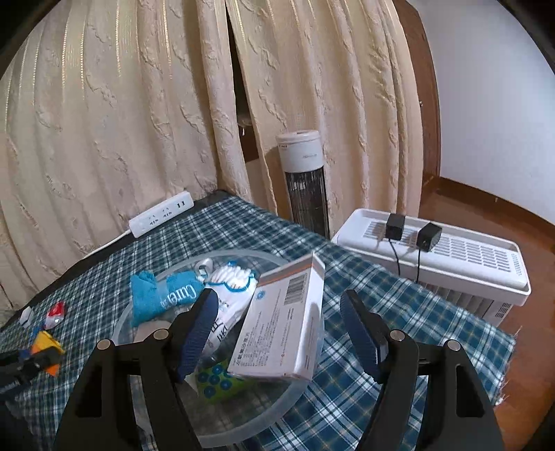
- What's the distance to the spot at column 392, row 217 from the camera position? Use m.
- about 0.473 metres
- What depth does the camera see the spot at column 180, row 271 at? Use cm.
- about 25.4 centimetres
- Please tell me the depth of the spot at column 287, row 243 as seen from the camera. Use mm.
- about 310 millimetres
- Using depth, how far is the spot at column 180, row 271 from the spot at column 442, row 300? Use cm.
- about 30.9 centimetres
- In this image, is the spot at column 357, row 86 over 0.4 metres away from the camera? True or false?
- true
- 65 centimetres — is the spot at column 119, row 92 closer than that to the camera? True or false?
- true
